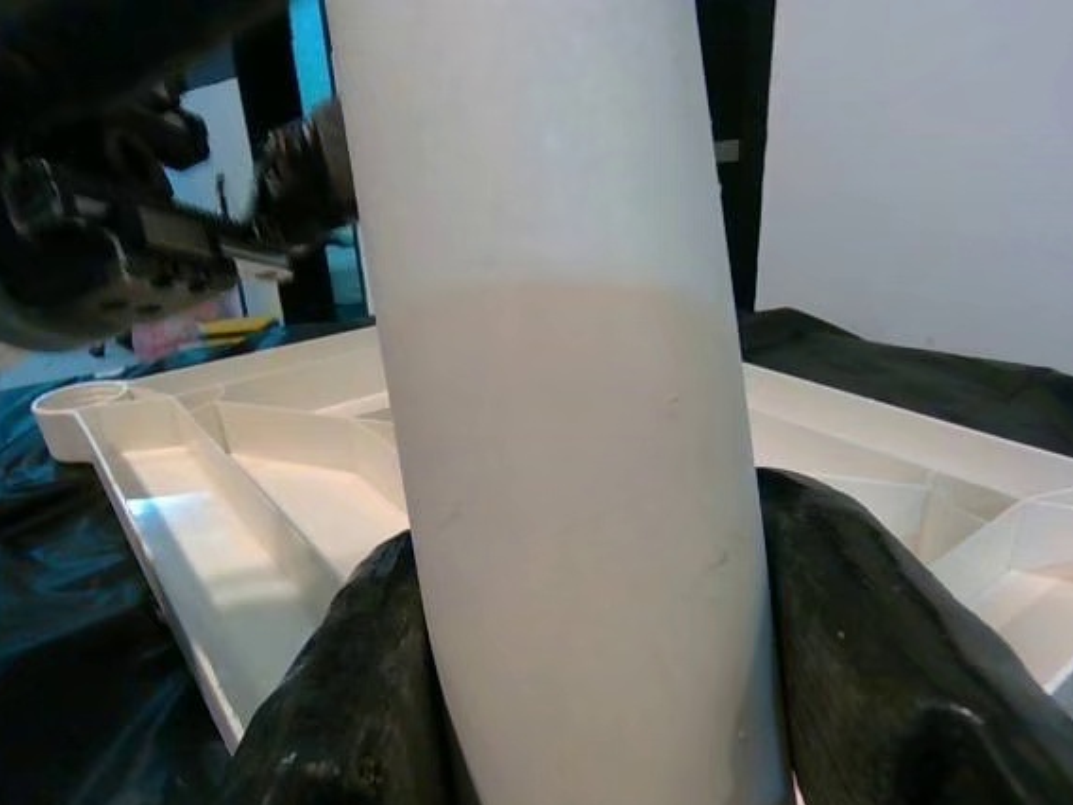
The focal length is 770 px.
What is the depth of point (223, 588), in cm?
30.7
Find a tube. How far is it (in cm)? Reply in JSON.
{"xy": [541, 222], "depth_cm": 6.4}
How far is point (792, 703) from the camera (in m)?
0.071
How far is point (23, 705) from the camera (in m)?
0.267
